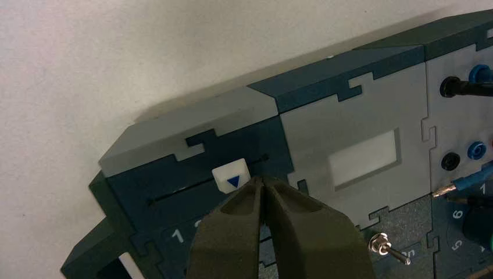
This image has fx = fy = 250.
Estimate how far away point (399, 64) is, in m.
0.151
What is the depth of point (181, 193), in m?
0.142
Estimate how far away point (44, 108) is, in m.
0.191
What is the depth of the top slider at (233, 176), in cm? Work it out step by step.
Actual size ≈ 2.0 cm
Endpoints: (216, 183), (249, 170)
Size in the image = √((249 - 216)² + (183 - 170)²) = 35 px
Depth = focal length · actual size / size in the image = 250 · 2.0 / 35 = 14.3 cm
